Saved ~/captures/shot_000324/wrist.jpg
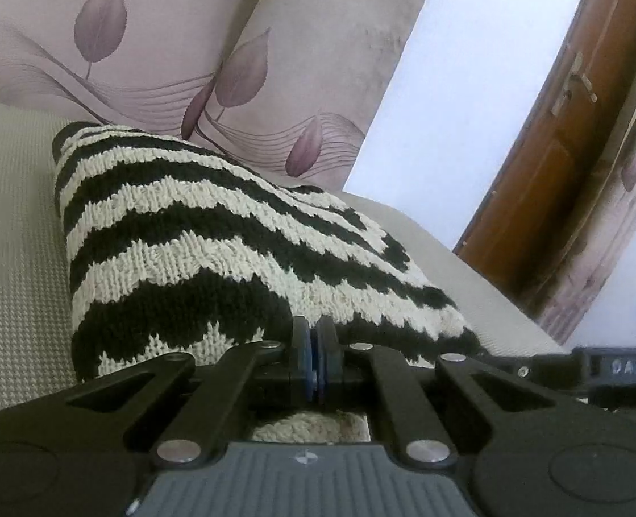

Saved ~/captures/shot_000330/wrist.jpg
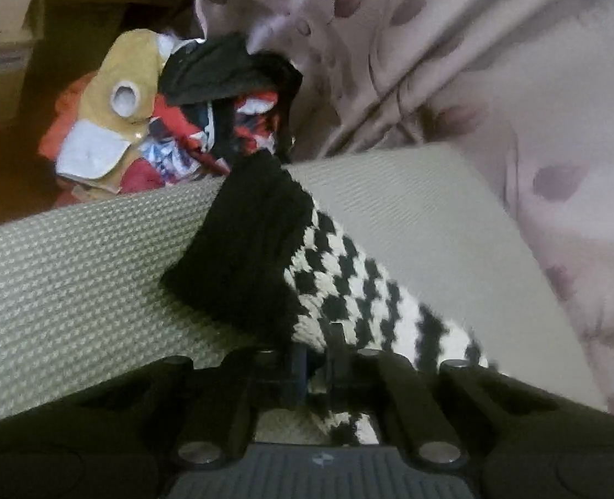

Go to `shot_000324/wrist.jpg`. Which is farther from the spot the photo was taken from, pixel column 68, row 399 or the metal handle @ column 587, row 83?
The metal handle @ column 587, row 83
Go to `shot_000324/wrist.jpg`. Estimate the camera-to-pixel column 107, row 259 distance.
136 millimeters
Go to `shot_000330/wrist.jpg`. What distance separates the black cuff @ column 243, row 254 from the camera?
157 millimeters
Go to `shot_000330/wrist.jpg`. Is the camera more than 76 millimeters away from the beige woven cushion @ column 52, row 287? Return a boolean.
True
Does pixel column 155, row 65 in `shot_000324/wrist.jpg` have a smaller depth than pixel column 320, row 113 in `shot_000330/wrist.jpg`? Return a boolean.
True
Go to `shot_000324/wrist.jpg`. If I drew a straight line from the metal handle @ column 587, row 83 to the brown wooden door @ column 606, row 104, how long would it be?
203 millimeters
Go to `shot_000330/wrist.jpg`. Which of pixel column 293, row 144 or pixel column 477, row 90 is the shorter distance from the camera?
Pixel column 477, row 90
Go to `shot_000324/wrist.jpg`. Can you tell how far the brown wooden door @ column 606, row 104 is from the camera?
922 millimeters
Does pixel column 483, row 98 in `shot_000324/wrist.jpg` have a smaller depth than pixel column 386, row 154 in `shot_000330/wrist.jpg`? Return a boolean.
False
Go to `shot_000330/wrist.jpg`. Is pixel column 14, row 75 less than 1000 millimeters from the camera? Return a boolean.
True
